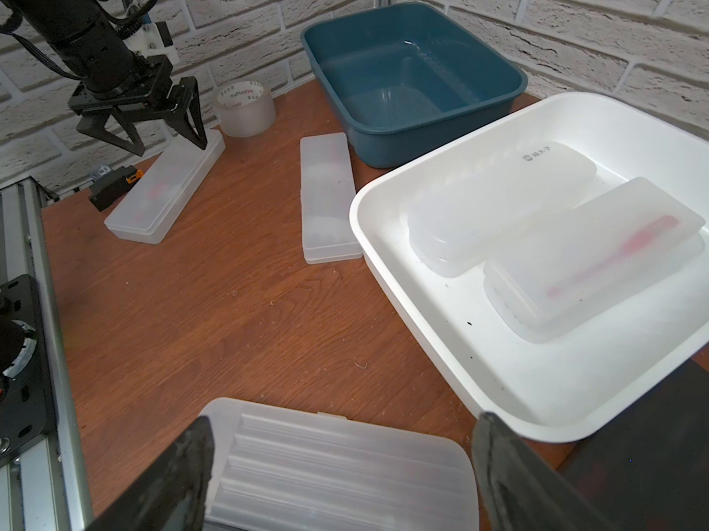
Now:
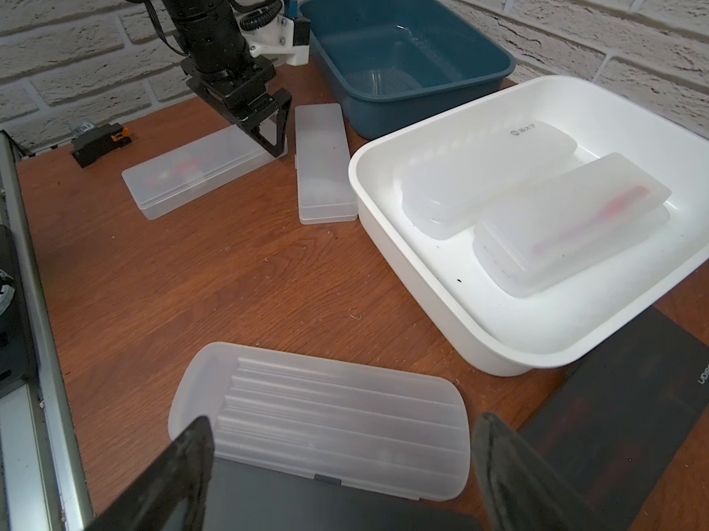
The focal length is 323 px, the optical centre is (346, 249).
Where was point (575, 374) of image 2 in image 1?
[594, 438]
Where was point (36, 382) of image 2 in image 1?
[55, 436]
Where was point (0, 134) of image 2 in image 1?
[28, 180]
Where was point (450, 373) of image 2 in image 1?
[459, 429]
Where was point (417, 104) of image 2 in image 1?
[423, 131]
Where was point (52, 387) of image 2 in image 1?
[69, 441]
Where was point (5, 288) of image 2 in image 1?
[27, 341]
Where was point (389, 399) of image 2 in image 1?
[392, 462]
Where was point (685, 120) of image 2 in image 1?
out of view
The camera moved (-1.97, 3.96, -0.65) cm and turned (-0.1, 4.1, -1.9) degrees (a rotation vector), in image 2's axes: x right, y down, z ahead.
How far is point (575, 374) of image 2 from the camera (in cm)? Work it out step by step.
Match in image 1: (594, 438)
Lens distortion: small, but non-square pixels can throw off triangulation
Depth by eye ≈ 25.0 cm
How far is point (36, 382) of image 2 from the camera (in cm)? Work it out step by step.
Match in image 1: (55, 436)
Lens distortion: small, but non-square pixels can throw off triangulation
Depth by eye ≈ 27.7 cm
